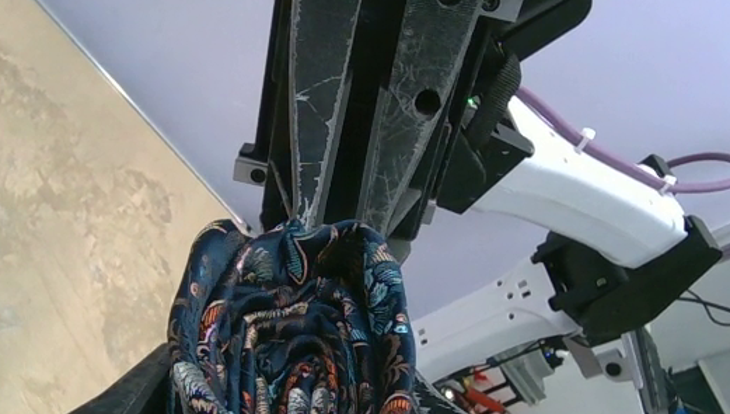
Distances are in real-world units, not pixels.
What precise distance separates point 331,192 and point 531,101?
9.90 inches

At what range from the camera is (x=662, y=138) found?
763 millimetres

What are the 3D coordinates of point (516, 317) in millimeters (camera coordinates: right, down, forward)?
(129, 96, 526)

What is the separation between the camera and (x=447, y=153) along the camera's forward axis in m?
0.232

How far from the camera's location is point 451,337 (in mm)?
557

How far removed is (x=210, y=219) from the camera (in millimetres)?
752

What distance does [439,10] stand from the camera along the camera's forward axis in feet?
0.609

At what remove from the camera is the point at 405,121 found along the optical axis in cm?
18.5

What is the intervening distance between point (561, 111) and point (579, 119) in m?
0.025

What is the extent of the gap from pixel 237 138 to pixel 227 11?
163 mm

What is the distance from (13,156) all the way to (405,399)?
538 mm

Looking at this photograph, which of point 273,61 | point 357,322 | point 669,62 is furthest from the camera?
point 669,62

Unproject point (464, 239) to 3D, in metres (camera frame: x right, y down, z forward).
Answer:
(0.140, 0.047, 0.877)

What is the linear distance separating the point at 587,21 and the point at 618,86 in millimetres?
89

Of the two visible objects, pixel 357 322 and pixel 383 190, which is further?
pixel 383 190

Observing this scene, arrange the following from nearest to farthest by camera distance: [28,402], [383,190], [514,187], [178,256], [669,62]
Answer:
[383,190], [514,187], [28,402], [178,256], [669,62]

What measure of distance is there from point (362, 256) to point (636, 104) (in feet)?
2.269

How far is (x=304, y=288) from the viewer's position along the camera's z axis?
0.140 metres

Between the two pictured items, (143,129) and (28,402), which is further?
(143,129)

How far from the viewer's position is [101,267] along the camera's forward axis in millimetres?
552

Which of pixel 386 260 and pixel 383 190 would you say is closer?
pixel 386 260

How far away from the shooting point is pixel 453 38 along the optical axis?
187mm

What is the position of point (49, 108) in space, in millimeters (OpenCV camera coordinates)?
(-320, -100, 596)
